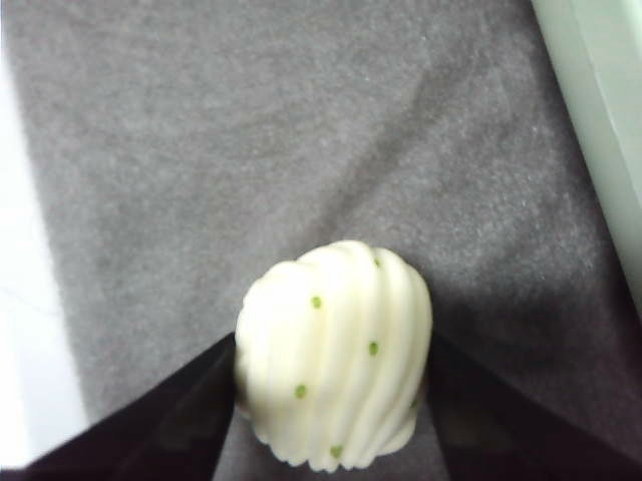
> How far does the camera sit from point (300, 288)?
106 millimeters
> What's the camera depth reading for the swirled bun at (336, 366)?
101 millimeters
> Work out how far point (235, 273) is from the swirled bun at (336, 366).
47 millimeters
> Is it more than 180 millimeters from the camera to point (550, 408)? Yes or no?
no
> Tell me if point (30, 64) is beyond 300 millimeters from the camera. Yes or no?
no
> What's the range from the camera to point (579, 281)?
135 millimeters
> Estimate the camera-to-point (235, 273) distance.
133 millimeters
